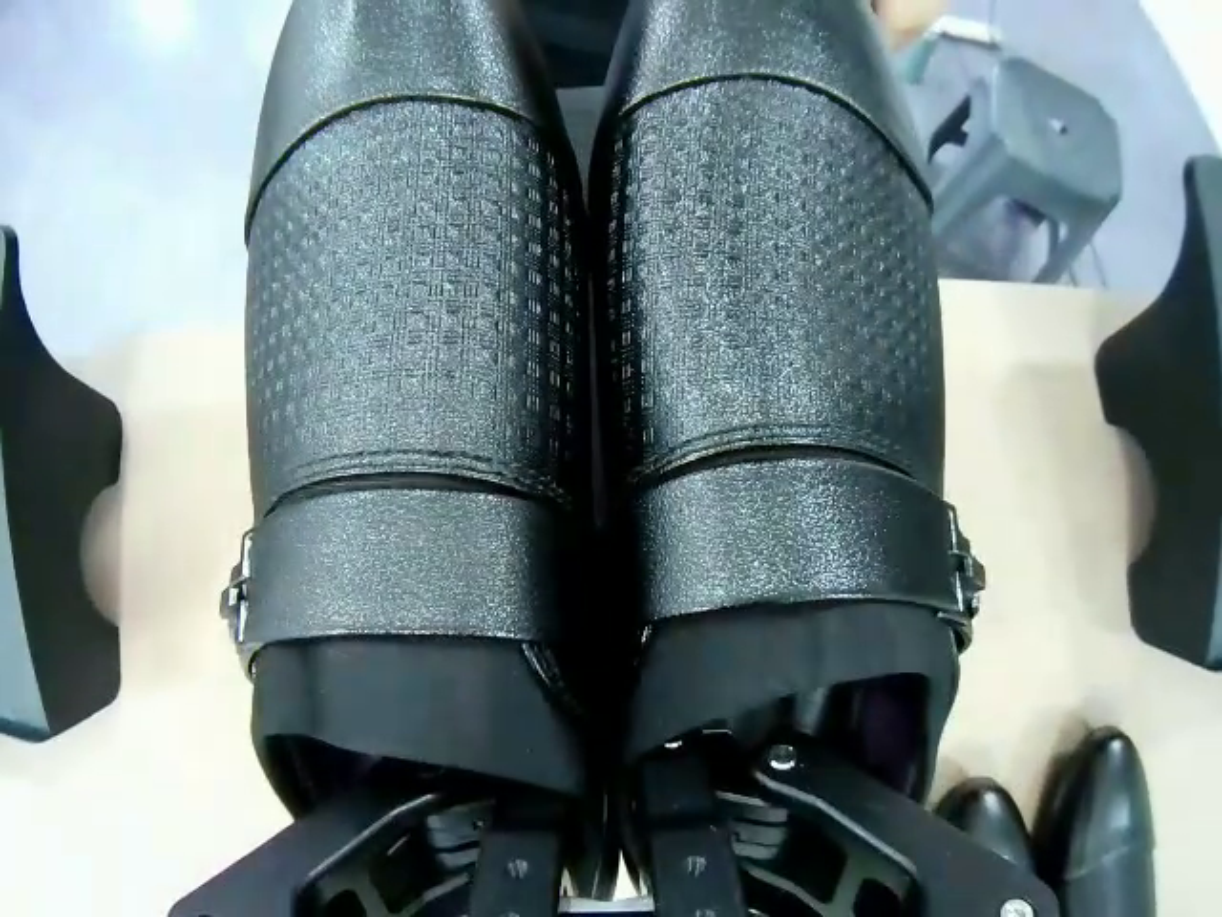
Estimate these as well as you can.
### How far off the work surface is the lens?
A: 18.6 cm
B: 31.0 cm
B

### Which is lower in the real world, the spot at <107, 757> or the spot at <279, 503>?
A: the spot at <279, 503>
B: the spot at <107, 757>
B

